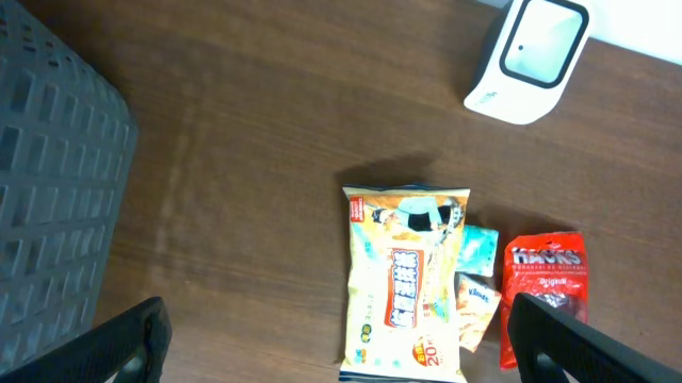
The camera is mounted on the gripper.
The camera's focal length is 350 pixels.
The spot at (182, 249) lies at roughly 0.397 m from the camera.
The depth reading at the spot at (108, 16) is 0.403 m.
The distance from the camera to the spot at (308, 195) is 0.413 m.
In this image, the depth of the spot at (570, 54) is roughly 0.364 m.
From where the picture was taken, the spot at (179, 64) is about 0.407 m away.
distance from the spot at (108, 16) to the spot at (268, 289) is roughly 0.373 m
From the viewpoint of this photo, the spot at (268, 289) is 0.403 m away.
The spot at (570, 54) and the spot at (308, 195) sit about 0.324 m from each other.
